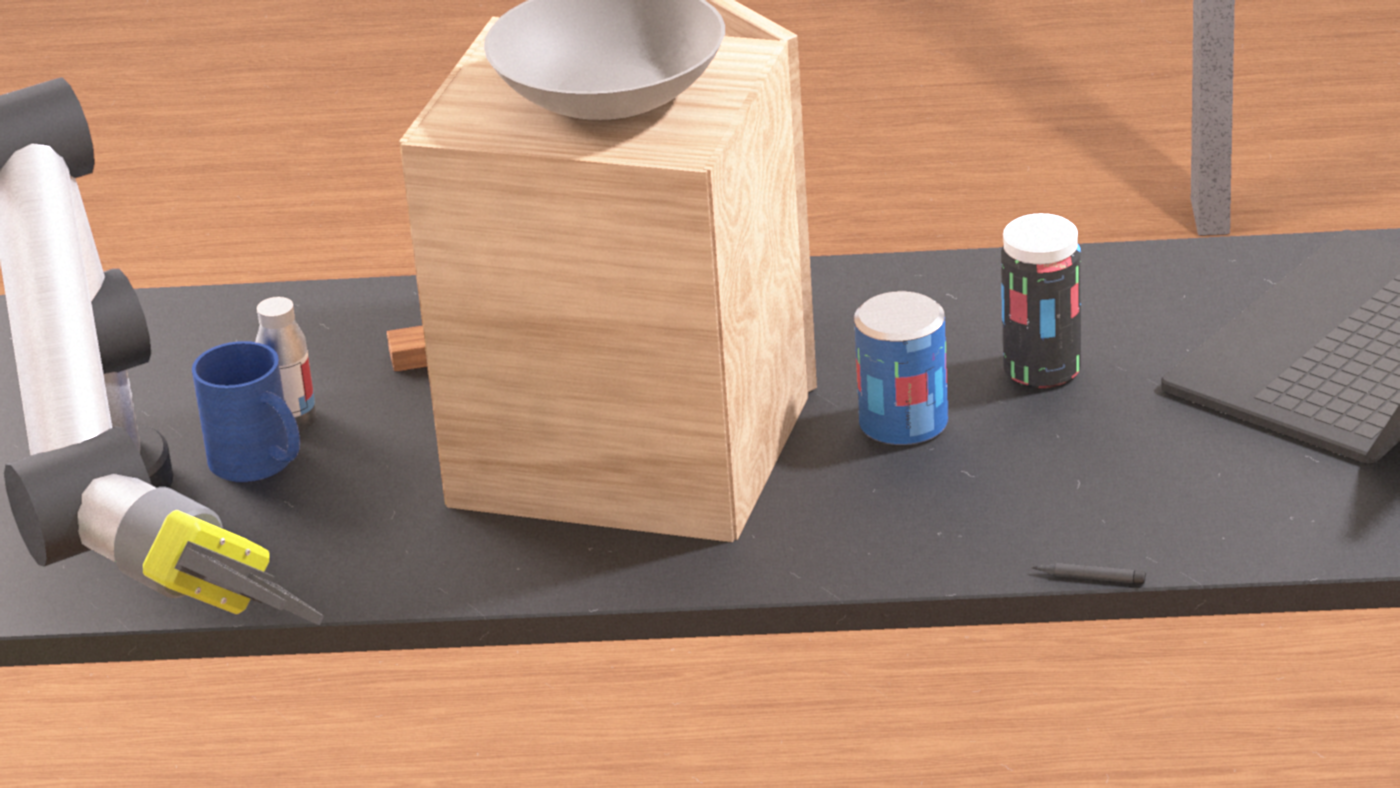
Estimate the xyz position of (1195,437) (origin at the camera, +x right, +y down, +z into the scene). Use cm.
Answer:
(40.8, 3.6, 288.9)

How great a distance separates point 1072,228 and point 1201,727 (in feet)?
4.205

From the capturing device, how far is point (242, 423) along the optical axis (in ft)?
9.496

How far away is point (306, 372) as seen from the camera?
2.966 metres

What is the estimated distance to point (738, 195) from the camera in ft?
8.876

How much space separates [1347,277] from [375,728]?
1.529 metres

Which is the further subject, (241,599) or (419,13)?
(419,13)

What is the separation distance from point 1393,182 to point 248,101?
1.780 m

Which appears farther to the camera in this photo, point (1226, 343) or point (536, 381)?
point (1226, 343)

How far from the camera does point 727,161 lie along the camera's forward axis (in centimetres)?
266.6

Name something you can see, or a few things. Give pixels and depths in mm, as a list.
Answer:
- mug [244, 411]: 2889 mm
- jar [1041, 301]: 2913 mm

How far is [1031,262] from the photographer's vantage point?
2898 mm

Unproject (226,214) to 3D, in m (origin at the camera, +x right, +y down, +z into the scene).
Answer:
(-0.705, -0.267, 5.222)

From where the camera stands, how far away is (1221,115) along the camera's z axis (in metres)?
4.876

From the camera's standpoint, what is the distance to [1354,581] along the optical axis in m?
2.711

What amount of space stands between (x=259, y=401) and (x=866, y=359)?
0.501 metres

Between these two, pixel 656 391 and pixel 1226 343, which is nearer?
pixel 656 391

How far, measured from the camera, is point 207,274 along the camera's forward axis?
16.653ft
